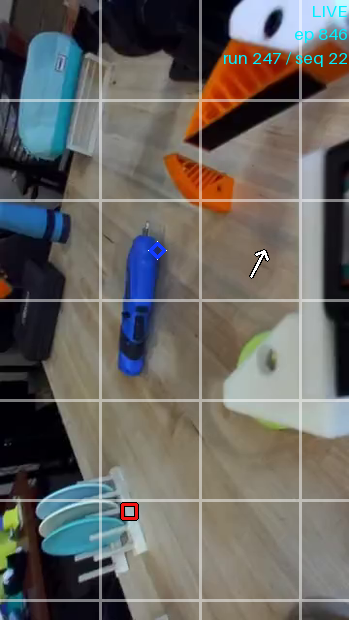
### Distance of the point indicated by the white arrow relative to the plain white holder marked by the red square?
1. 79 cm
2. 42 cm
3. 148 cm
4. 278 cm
2

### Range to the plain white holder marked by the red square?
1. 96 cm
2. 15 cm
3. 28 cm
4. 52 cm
4

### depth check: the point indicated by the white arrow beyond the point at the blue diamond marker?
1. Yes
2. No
2

